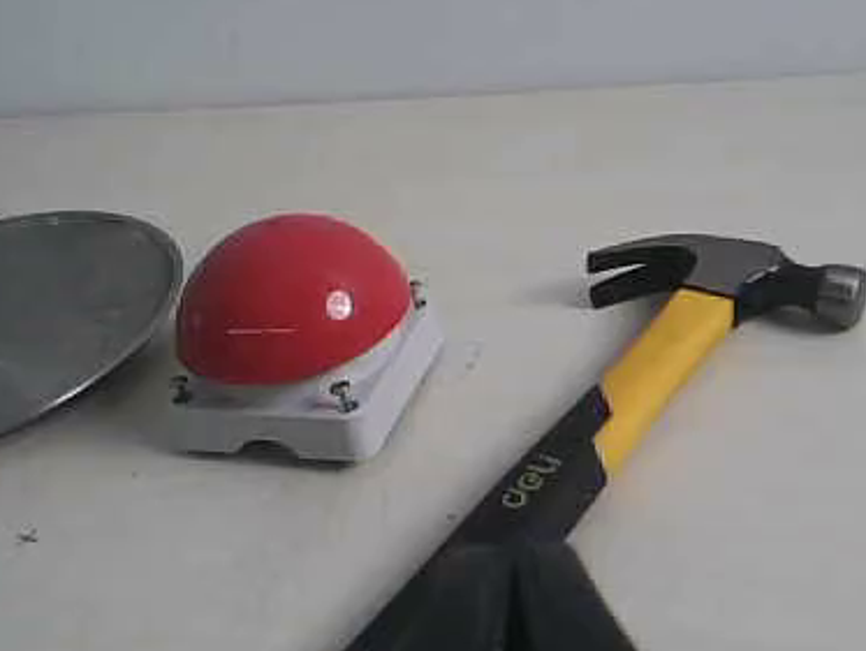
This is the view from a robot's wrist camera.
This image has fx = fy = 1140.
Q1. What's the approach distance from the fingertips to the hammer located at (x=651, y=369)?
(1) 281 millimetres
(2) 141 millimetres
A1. 1

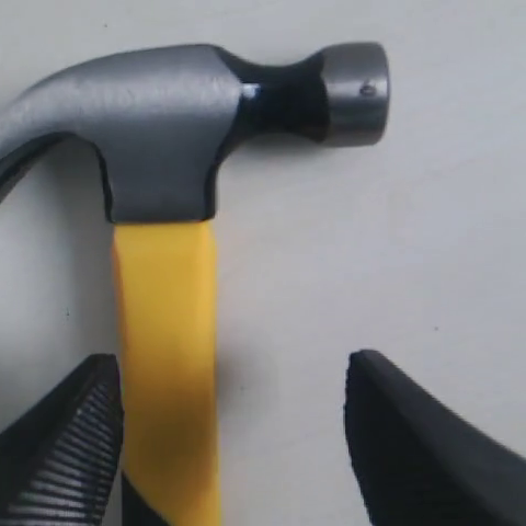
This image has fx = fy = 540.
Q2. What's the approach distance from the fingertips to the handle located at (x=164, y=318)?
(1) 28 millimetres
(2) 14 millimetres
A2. 2

